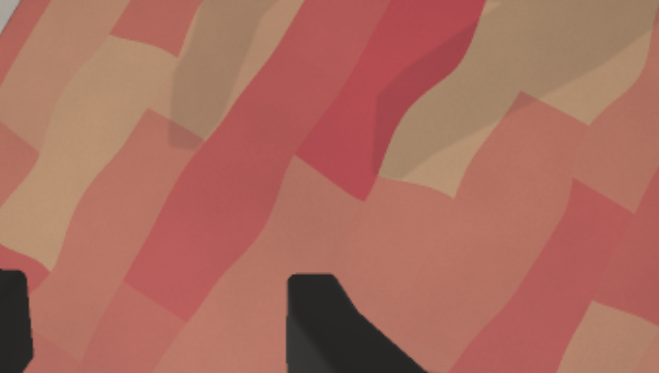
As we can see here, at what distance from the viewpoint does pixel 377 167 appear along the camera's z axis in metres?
0.211

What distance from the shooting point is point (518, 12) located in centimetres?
20.8

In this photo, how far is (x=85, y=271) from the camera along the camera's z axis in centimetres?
22.2

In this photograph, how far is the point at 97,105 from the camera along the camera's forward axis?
224mm

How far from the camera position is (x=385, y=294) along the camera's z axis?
209mm

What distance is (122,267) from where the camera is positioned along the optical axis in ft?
0.723

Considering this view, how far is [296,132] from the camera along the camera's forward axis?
8.47 inches
